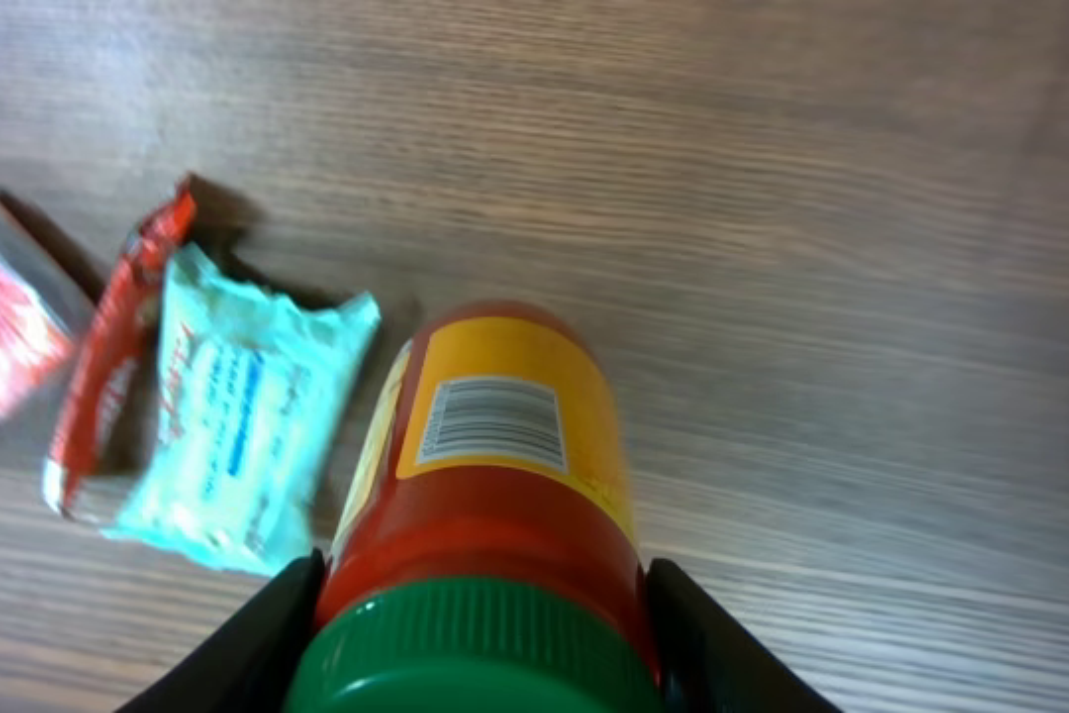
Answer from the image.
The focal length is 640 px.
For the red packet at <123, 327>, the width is 2.2 centimeters.
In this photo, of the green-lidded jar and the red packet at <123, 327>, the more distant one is the red packet.
